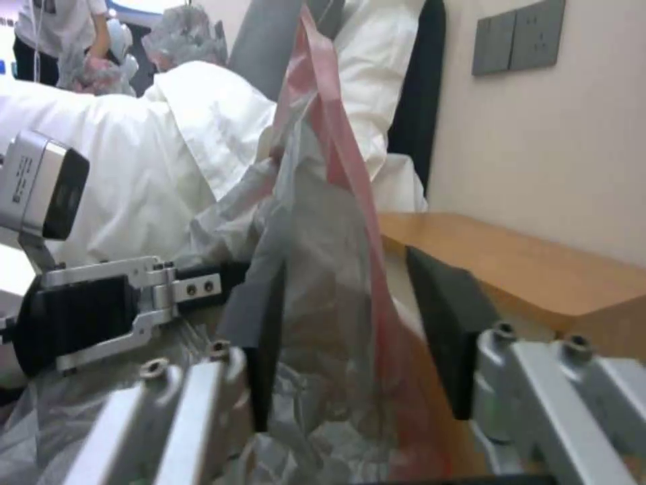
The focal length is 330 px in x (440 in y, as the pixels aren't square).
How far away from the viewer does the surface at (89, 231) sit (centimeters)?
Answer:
The depth is 43.8 cm.
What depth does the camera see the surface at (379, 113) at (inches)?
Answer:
Roughly 29.5 in from the viewpoint.
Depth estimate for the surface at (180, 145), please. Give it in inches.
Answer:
Around 19.7 in.
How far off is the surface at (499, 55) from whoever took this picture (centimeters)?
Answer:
It's roughly 67.3 cm from the lens.
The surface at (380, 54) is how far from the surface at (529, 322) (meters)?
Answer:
Close to 0.579 m.
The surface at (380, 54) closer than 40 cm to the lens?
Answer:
no
